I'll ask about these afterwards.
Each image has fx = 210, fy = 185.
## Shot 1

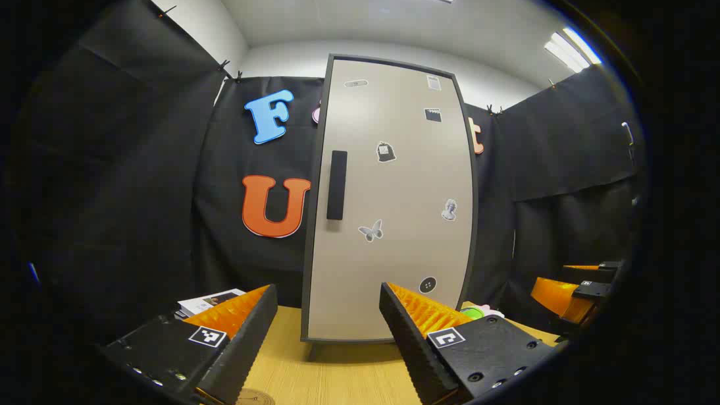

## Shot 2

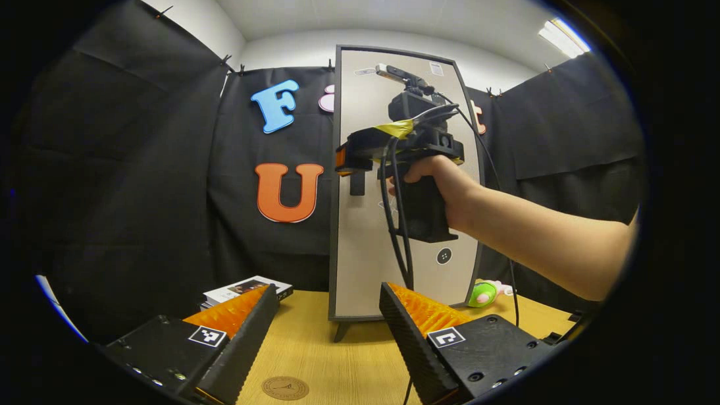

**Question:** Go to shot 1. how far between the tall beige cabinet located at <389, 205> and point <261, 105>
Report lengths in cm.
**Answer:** 95.8

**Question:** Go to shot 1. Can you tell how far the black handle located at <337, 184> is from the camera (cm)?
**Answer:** 41.1

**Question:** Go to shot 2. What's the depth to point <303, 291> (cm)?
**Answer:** 79.3

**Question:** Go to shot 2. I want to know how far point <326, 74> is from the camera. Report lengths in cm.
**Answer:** 100.7

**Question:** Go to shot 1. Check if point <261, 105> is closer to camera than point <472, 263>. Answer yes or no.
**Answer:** No

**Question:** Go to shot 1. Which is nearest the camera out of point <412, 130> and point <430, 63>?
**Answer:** point <412, 130>

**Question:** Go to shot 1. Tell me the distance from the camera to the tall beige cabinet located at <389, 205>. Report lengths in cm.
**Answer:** 43.4

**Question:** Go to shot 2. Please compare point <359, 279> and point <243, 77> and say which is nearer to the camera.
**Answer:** point <359, 279>

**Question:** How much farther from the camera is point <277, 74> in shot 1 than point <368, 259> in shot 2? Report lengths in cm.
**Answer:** 62.2

